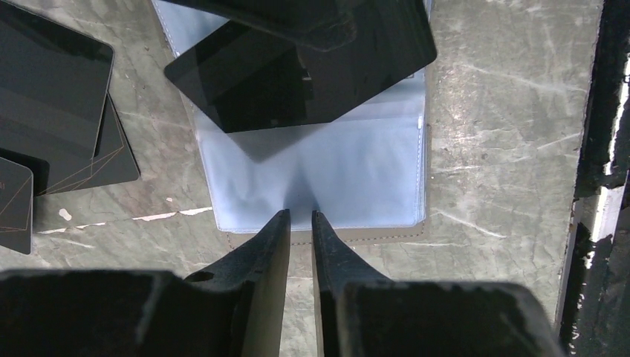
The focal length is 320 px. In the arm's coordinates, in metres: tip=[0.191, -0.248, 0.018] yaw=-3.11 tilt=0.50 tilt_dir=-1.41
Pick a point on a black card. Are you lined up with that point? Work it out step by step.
Black card: pixel (56, 62)
Spot straight below the gripper: (301, 215)
Gap right in the picture ≈ -0.105 m
Gap up in the picture ≈ 0.067 m
Picture right, in the arm's axes = (cos(yaw), sin(yaw)) = (cos(-3.11), sin(-3.11)) = (-1.000, -0.032)
Picture up, in the arm's axes = (-sin(yaw), cos(yaw)) = (0.032, -1.000)
Move = gap right × picture right + gap up × picture up = -0.105 × (-1.000, -0.032) + 0.067 × (0.032, -1.000) = (0.107, -0.064) m
Target = tip + move = (0.191, -0.248) + (0.107, -0.064) = (0.298, -0.312) m
Length of the move = √(0.107² + (-0.064)²) = 0.125 m
Lined up (within 0.02 m)? 0.125 ≥ 0.02, so no
